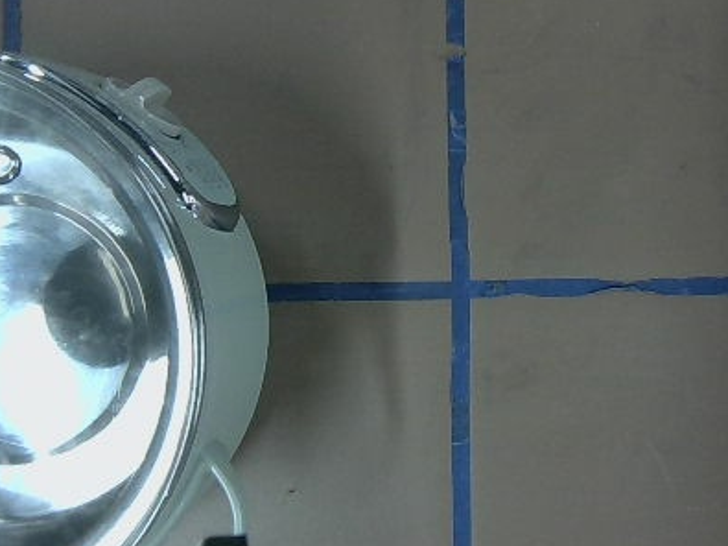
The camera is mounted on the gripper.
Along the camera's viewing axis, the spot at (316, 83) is 47 cm out.
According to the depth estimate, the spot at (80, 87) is 36 cm from the camera.
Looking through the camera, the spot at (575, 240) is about 46 cm away.
